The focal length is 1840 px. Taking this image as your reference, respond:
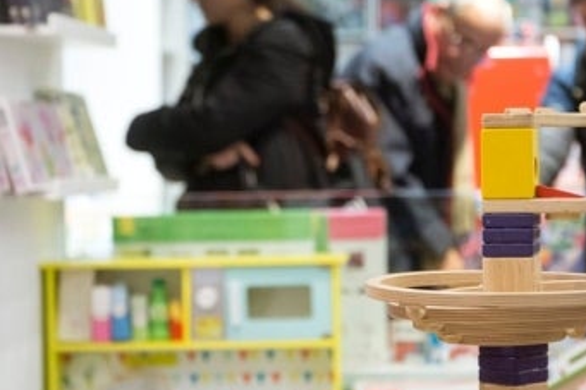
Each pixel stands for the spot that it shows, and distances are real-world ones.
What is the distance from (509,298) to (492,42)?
110 inches

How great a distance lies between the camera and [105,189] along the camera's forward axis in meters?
4.42

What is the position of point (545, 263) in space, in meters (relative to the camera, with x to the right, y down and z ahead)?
(0.68, 0.18, 4.95)

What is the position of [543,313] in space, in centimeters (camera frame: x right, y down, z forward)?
(34, 16, 248)

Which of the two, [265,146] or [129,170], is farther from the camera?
[129,170]

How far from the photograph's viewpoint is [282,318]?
4324mm

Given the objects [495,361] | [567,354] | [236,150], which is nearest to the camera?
[495,361]

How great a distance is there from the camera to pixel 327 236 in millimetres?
4525

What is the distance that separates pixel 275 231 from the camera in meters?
4.43

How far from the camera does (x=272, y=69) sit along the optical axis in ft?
15.6

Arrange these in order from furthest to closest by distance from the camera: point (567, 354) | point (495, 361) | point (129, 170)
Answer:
point (129, 170) → point (567, 354) → point (495, 361)

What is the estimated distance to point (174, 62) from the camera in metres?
7.97

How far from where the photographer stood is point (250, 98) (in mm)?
4757

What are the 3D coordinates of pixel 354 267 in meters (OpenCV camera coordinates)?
(0.15, 0.18, 4.55)

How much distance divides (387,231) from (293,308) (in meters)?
0.38

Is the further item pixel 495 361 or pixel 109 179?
pixel 109 179

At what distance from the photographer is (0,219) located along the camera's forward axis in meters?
3.96

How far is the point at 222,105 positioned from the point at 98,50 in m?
2.37

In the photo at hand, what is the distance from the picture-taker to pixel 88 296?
4.31 meters

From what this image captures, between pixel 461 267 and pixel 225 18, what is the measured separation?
94 cm

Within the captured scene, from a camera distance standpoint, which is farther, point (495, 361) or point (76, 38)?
point (76, 38)

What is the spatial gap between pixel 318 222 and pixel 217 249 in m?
0.25

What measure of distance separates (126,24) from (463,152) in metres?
2.28
